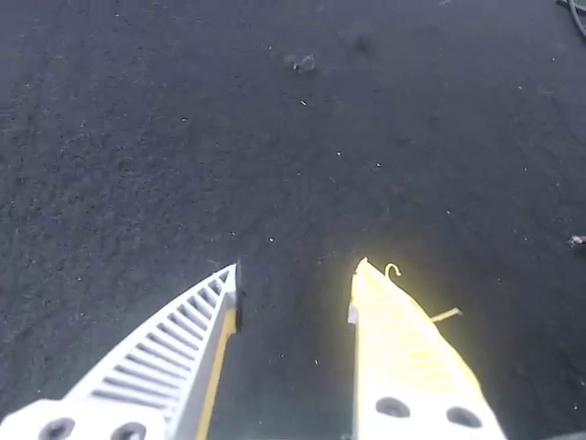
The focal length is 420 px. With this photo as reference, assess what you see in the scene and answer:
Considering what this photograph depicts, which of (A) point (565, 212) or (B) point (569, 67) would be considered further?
(B) point (569, 67)

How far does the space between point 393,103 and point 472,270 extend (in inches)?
4.62

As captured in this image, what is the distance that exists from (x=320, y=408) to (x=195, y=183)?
0.414 feet

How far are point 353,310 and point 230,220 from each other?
0.115m

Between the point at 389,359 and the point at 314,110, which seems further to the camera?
the point at 314,110

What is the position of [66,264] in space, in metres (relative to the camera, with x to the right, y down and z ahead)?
(-0.101, 0.024, 0.197)

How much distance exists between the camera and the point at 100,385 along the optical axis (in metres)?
0.079

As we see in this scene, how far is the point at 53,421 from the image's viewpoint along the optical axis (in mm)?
68

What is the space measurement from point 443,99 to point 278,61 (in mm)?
111

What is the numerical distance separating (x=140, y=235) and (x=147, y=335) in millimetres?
121

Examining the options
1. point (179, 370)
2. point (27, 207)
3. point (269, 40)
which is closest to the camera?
point (179, 370)

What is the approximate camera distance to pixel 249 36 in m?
0.297

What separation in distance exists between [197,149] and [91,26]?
14.5cm

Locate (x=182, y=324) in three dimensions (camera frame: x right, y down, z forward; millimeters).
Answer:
(-23, 26, 98)

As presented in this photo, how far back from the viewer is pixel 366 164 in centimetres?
23.6

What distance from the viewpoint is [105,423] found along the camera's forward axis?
0.223 feet

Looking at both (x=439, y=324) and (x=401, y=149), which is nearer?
(x=439, y=324)

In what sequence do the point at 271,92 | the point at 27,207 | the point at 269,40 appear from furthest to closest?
the point at 269,40 > the point at 271,92 > the point at 27,207

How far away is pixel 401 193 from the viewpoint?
226 millimetres

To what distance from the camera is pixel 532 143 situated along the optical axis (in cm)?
24.9

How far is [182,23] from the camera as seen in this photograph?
0.303 metres

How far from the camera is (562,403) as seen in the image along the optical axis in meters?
0.171

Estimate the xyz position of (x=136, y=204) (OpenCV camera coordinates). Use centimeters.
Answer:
(-7.5, -0.4, 21.6)
